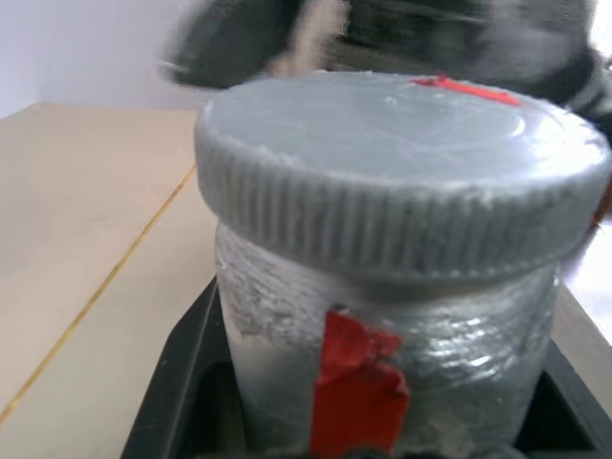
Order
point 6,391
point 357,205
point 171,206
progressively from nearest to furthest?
point 357,205 < point 6,391 < point 171,206

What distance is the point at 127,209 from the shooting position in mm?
418

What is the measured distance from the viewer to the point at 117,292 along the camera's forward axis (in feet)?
1.034

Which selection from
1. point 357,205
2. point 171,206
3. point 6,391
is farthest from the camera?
point 171,206

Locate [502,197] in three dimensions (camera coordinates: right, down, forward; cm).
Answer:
(2.7, -0.4, 5.3)

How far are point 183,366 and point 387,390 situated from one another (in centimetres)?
3.2

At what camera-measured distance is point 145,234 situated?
38.2cm

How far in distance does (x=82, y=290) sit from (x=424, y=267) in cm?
33.0

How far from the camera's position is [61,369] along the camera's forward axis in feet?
0.836

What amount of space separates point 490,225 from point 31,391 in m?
0.292

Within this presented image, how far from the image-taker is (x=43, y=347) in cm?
26.8

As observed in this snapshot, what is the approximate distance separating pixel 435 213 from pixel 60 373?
0.285m

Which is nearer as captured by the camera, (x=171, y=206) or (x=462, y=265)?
(x=462, y=265)

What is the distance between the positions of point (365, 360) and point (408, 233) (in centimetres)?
2.1

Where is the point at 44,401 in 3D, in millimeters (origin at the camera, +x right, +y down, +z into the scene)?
(-161, 106, 236)

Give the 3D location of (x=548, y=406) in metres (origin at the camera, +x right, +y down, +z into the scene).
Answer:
(0.039, 0.029, 0.062)

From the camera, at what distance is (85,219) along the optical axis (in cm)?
40.1

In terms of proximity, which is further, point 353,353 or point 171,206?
point 171,206

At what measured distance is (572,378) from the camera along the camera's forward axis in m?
0.063

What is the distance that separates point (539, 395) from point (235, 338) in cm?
5.0

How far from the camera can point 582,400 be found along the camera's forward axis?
6.0 centimetres

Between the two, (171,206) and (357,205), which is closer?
(357,205)

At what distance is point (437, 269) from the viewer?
5.6 cm
